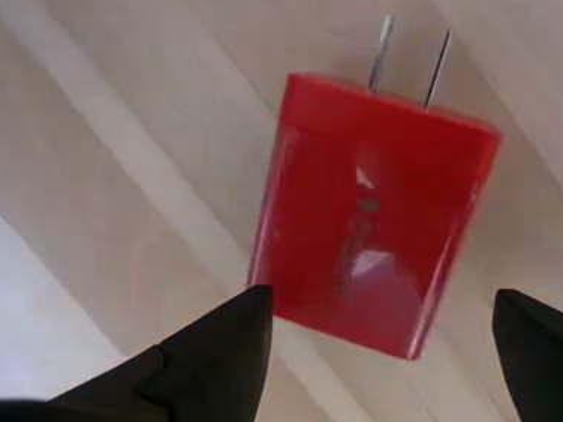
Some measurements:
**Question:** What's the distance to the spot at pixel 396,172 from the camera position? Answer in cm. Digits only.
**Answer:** 9.9

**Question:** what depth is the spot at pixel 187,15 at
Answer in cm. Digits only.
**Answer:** 13.2

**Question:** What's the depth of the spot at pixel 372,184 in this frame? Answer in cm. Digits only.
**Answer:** 10.1

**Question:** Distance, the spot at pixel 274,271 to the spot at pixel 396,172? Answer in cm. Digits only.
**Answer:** 3.6

